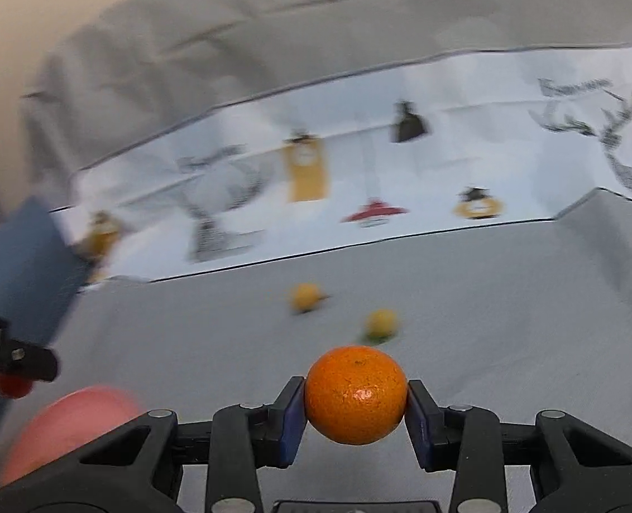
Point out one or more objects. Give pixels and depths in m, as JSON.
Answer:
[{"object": "orange", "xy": [356, 395], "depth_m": 0.119}]

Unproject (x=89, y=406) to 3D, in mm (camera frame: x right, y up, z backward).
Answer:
(-247, -153, -380)

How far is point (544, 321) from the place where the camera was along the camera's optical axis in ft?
1.08

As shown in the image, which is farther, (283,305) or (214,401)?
(283,305)

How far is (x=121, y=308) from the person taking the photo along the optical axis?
1.773 feet

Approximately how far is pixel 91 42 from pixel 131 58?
10.4cm

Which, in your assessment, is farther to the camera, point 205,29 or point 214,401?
point 205,29

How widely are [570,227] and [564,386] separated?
0.22 metres

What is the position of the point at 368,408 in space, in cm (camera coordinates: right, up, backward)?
(1.5, -4.5, -11.7)

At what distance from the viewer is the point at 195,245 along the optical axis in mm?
622

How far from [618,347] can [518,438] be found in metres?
0.28

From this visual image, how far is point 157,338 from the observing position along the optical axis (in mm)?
473

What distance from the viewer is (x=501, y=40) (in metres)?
0.55

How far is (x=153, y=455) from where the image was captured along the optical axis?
73 mm

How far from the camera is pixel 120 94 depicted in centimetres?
62.6

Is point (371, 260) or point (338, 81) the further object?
point (338, 81)

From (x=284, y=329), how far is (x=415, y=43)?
46.7 cm

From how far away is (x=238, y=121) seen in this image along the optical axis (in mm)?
633
